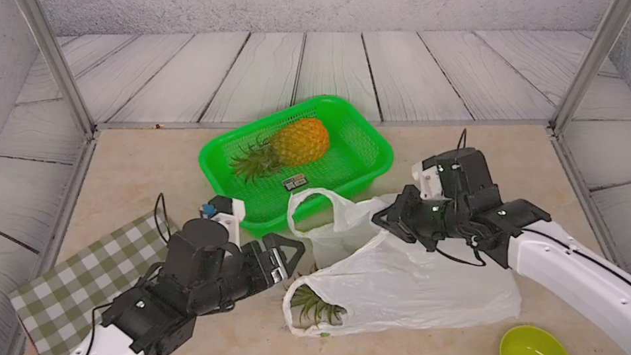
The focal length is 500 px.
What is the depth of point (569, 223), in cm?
105.1
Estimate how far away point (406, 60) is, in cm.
113.8
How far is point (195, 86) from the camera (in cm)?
118.5
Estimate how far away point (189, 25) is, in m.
1.069
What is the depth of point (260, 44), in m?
1.108
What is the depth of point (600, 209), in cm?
112.0
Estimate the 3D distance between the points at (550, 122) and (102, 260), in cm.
110.0
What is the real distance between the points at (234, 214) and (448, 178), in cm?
30.4
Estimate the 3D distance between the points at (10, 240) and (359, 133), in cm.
73.7
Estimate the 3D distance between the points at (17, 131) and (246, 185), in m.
0.470
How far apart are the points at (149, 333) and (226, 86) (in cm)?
74.4
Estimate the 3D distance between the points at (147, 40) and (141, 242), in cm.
43.6
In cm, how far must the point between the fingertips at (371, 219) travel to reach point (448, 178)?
19.8
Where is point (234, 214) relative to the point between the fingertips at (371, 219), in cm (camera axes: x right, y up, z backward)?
-21.6, 2.3, 12.9
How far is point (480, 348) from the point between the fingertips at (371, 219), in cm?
30.5
